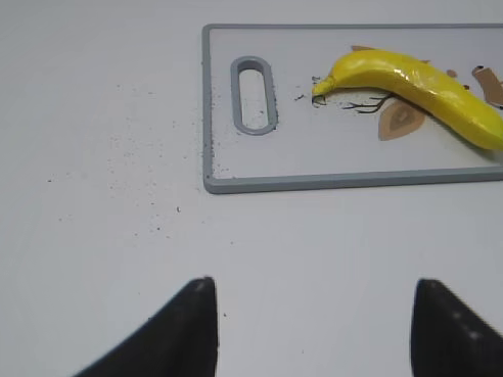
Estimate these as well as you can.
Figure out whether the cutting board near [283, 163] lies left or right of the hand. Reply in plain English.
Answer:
To line up with the cutting board near [283, 163], the gripper must shift left.
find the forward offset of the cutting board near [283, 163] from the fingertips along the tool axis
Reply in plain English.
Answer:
For the fingertips to be even with the cutting board near [283, 163], the arm must advance 314 mm.
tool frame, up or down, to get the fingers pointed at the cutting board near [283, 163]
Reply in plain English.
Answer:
For pointing at the cutting board near [283, 163], the required vertical shift in the end effector's frame is down.
